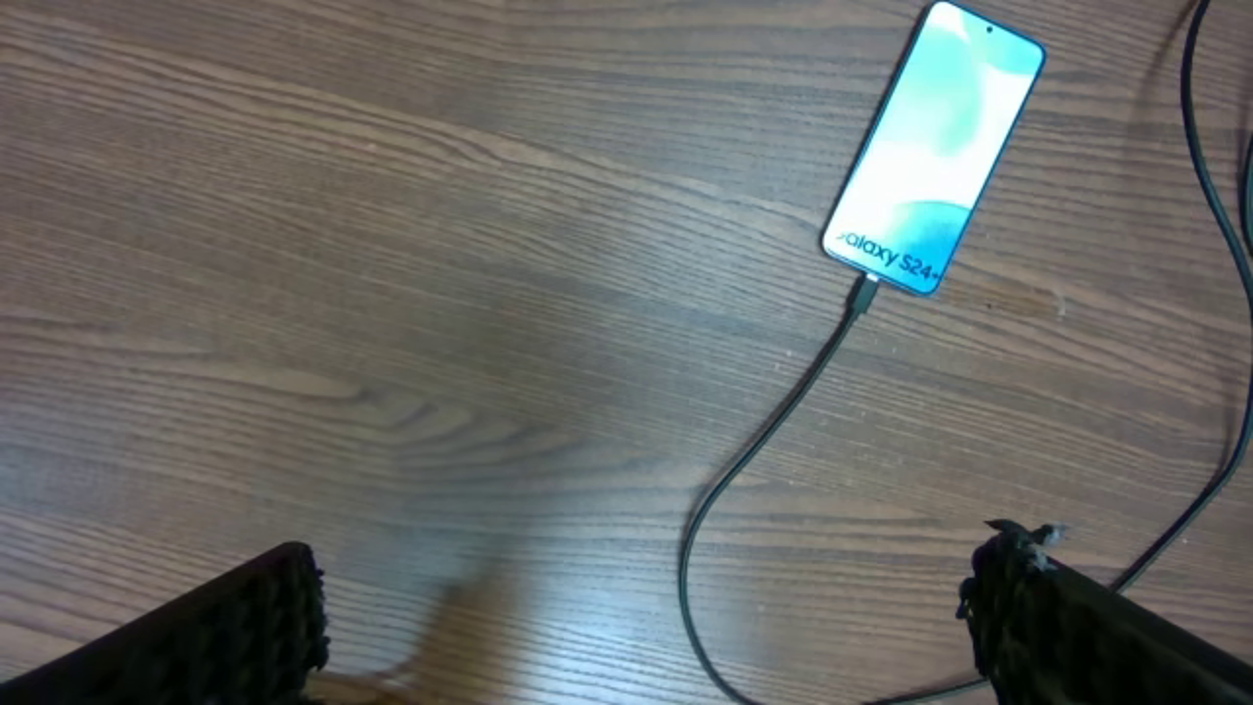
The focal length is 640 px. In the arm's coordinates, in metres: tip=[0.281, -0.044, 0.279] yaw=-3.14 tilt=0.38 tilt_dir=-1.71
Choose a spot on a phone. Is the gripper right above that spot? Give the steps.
Phone: pixel (972, 67)
Spot straight below the gripper: (600, 370)
Gap right in the image ≈ 0.211 m
Gap up in the image ≈ 0.177 m
Image right, in the arm's axes = (cos(yaw), sin(yaw)) = (cos(-3.14), sin(-3.14)) = (-1.000, -0.002)
Image up, in the arm's axes = (-sin(yaw), cos(yaw)) = (0.002, -1.000)
Move = gap right · image right + gap up · image up = 0.211 · (-1.000, -0.002) + 0.177 · (0.002, -1.000) = (-0.211, -0.177) m
Goal = tip + move = (0.281, -0.044) + (-0.211, -0.177) = (0.070, -0.221) m
Length of the move = √((-0.211)² + (-0.177)²) = 0.275 m
Lined up (within 0.02 m)? 0.275 ≥ 0.02, so no
